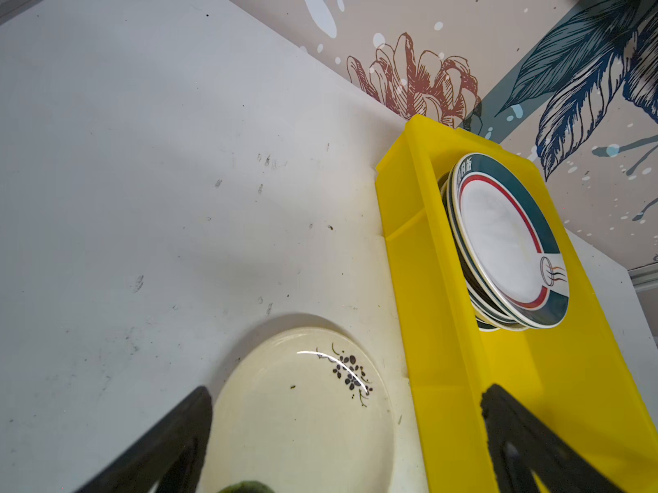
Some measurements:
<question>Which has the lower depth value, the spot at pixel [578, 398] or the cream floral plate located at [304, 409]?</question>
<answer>cream floral plate located at [304, 409]</answer>
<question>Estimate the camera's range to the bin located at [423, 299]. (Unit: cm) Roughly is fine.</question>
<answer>26</answer>
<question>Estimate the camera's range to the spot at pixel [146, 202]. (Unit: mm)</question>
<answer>242</answer>
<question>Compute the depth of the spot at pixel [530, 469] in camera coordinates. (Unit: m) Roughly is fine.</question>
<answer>0.07</answer>
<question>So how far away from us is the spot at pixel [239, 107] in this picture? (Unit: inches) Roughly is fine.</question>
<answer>13</answer>
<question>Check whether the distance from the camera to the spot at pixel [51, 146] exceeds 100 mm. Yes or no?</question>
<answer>yes</answer>
